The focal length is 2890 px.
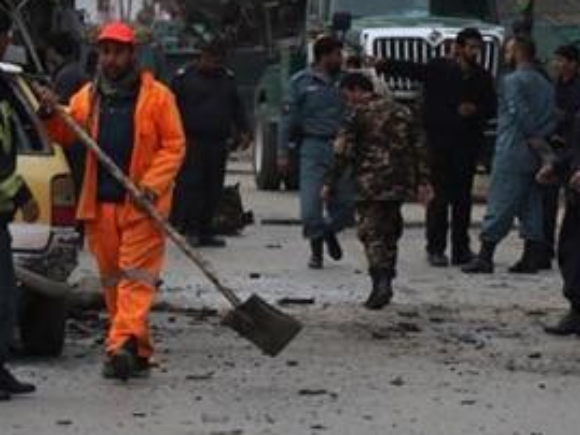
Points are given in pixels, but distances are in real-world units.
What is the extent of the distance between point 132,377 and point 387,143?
16.5 feet

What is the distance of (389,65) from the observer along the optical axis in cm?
2029

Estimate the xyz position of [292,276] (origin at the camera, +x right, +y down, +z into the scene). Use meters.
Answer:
(0.01, 0.41, 19.86)

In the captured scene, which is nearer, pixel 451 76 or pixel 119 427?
pixel 119 427

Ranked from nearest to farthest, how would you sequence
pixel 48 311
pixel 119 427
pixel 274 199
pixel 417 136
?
1. pixel 119 427
2. pixel 48 311
3. pixel 417 136
4. pixel 274 199

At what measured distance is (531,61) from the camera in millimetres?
20186

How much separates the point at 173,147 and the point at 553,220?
25.5ft

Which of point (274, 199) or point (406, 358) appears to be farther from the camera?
point (274, 199)

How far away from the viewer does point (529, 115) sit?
789 inches

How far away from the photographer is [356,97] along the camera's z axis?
18784 mm

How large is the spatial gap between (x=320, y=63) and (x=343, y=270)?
1628 mm

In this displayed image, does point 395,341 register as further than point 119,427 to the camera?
Yes

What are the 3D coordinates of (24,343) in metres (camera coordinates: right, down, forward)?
(-1.32, 0.63, 14.37)

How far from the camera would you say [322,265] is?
2073cm

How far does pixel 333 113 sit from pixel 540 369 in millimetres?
6948

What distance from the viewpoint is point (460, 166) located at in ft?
69.5

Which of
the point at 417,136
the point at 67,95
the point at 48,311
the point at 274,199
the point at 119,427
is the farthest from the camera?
the point at 274,199

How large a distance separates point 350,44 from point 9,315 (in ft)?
63.3

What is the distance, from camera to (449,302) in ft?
59.5

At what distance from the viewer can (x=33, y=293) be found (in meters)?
14.0

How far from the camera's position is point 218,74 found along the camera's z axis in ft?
73.8

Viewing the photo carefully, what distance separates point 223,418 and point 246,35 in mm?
26050

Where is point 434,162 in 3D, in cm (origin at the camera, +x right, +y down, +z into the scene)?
(106, -40, 2124)
